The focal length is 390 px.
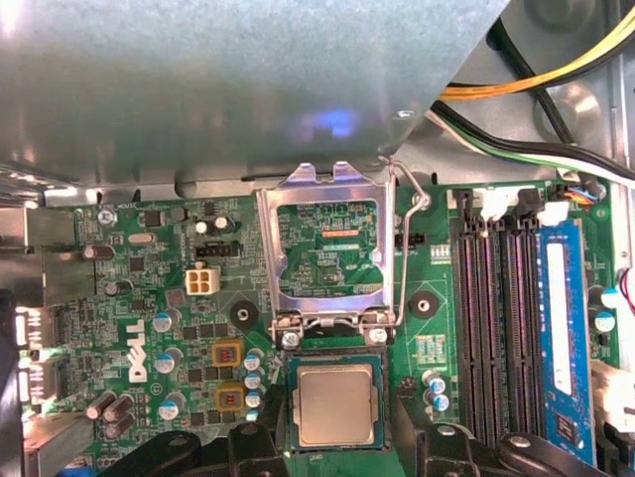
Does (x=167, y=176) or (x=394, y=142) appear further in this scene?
(x=167, y=176)

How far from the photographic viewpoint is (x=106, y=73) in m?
0.067

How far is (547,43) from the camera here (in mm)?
175

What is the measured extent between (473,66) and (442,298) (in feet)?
0.343

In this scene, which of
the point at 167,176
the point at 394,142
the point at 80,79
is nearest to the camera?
the point at 80,79

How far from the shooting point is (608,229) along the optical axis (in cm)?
16.3

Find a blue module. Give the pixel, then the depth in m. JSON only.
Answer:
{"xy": [560, 328], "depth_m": 0.142}

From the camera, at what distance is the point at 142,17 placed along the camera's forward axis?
0.169ft

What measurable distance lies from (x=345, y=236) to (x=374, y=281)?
0.023 metres

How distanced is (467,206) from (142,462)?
137 millimetres

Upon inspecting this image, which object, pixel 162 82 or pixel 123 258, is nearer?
pixel 162 82

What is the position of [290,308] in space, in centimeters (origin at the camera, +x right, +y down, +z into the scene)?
(-1.0, 2.6, 15.8)

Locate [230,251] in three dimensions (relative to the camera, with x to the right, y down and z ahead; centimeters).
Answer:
(-3.4, 0.3, 15.6)

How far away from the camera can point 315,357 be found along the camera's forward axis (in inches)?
6.20

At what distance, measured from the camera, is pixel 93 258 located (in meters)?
0.158

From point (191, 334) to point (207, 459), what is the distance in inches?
2.97

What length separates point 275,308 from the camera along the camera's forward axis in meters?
0.155

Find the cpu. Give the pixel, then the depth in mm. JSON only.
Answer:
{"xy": [335, 403], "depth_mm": 156}

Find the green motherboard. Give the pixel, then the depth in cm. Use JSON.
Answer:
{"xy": [150, 297], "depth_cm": 16.6}

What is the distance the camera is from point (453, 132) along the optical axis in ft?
0.511
